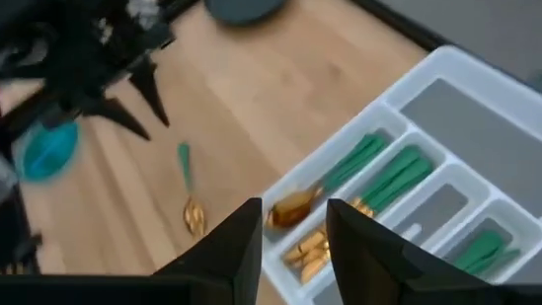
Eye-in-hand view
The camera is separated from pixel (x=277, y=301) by 0.41 metres.
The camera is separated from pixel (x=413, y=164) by 0.42 metres.
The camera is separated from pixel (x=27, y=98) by 0.70 metres.
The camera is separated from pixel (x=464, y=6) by 1.56 metres.
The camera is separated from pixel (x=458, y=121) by 0.44 metres.
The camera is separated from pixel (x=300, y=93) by 0.53 metres.
